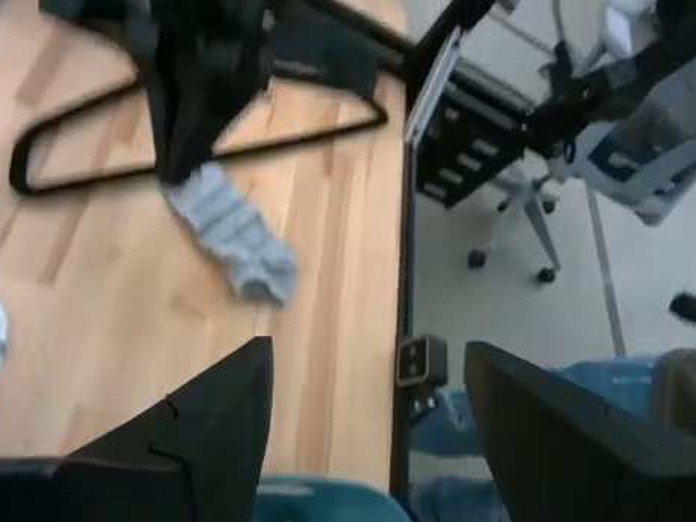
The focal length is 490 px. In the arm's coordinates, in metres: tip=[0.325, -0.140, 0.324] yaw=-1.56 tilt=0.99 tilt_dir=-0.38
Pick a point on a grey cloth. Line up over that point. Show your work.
Grey cloth: at (210, 204)
Where the gripper would land: (121, 495)
Offset right in the picture ≈ 0.026 m
Offset up in the picture ≈ 0.253 m
Picture right, in the arm's axes = (cos(yaw), sin(yaw)) = (cos(-1.56), sin(-1.56)) = (0.011, -1.000)
Picture up, in the arm's axes = (-sin(yaw), cos(yaw)) = (1.000, 0.011)
Move = offset right × picture right + offset up × picture up = 0.026 × (0.011, -1.000) + 0.253 × (1.000, 0.011) = (0.253, -0.023) m
New position = tip + move = (0.325, -0.140) + (0.253, -0.023) = (0.578, -0.163) m
Distance to move = √(0.253² + (-0.023)²) = 0.254 m
Lined up already (within 0.02 m)? 0.254 ≥ 0.02, so no
